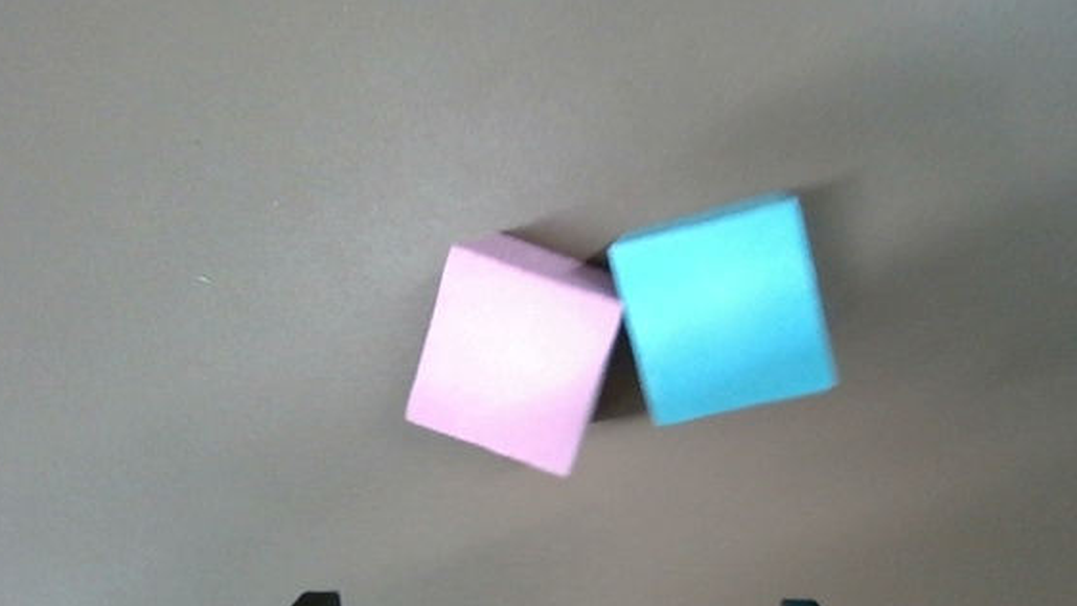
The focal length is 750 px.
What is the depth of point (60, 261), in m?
0.32
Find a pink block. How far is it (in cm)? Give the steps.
Pixel: (527, 319)
Endpoints: (432, 321), (601, 378)
Apparent size = √((601 - 432)² + (378 - 321)²) = 178 px
Physical size ≈ 5.9 cm
Distance = focal length · physical size / apparent size = 750 · 5.9 / 178 = 24.9 cm
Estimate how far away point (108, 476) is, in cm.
34.1
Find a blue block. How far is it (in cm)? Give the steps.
Pixel: (719, 286)
Endpoints: (629, 334), (817, 287)
Apparent size = √((817 - 629)² + (334 - 287)²) = 194 px
Physical size ≈ 6.0 cm
Distance = focal length · physical size / apparent size = 750 · 6.0 / 194 = 23.2 cm
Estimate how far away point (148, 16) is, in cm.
28.8
